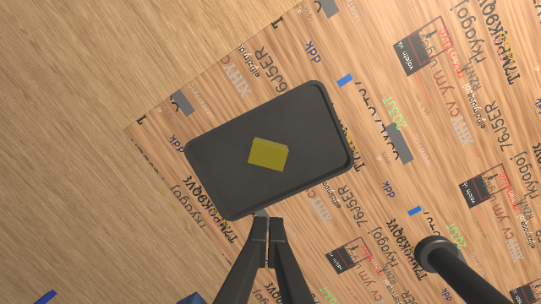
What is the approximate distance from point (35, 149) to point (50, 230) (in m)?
0.581

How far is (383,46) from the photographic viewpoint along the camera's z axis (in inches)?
15.17

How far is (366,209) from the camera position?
460 millimetres

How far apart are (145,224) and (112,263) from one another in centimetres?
42.9

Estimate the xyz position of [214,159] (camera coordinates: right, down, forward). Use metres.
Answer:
(-0.121, 0.015, 0.436)

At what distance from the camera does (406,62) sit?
391 mm

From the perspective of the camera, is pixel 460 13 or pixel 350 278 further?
pixel 350 278

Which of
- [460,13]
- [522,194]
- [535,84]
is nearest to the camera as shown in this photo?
[460,13]

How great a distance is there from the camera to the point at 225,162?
1.435ft

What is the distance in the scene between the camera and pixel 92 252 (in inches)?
56.94

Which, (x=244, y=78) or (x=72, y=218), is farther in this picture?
(x=72, y=218)

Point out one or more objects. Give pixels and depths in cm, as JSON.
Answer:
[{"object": "box", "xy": [268, 154], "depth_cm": 37.7}, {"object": "tray", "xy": [279, 124], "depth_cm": 41.8}]

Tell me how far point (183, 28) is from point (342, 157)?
1.169 meters

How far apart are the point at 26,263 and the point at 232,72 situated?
2.240m

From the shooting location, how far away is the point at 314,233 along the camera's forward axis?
18.73 inches

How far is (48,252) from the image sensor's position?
4.767 ft

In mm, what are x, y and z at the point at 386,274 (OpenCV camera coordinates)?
(286, 301, 498)

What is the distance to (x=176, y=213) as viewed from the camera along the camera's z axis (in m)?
1.370
